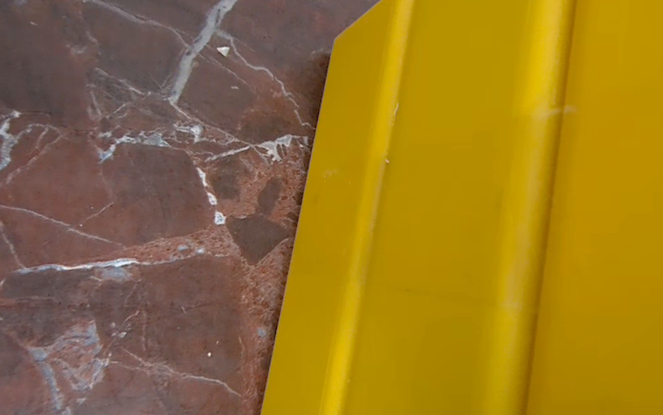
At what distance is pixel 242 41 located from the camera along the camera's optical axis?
0.767ft

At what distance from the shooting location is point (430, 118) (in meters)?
0.150

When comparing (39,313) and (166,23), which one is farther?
(166,23)

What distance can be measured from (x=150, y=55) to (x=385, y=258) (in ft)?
0.469

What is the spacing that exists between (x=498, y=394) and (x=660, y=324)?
38 mm

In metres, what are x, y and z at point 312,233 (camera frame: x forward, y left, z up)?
(0.210, 0.008, -0.012)

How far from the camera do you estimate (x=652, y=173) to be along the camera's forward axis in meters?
0.083

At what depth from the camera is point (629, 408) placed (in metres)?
0.076

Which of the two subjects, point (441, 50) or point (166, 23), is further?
point (166, 23)

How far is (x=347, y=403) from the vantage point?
6.19 inches

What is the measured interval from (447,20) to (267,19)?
11.8 cm

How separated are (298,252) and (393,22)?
109 mm

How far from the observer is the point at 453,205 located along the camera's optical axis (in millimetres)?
127

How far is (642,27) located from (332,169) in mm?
134

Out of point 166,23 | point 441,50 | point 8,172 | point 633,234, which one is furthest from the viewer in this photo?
point 166,23

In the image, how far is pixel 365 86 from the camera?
19.4cm

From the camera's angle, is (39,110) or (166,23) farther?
(166,23)

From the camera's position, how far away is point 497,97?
121 mm

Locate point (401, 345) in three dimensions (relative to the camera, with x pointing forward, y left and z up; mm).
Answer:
(134, -22, -40)

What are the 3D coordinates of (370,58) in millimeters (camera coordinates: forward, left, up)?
(195, -18, 61)

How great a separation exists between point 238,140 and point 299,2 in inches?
3.26

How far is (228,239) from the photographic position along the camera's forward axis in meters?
0.224

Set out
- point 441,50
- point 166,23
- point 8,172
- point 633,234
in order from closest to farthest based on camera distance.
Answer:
point 633,234 < point 441,50 < point 8,172 < point 166,23
